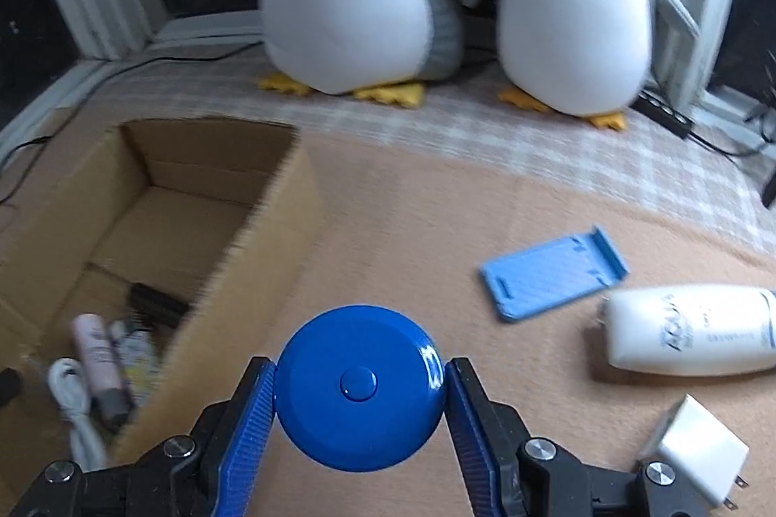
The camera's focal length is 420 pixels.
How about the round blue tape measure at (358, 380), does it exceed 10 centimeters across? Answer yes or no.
no

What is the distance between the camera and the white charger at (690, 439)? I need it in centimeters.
12.4 centimeters, roughly.

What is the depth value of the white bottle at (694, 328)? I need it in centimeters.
That's 14.8 centimeters.

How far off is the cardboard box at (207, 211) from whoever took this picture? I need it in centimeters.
That's 26.4 centimeters.

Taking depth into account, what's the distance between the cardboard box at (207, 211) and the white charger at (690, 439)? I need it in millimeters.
They're about 298 millimeters apart.

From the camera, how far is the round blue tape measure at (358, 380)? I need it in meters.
Somewhere near 0.105 meters.

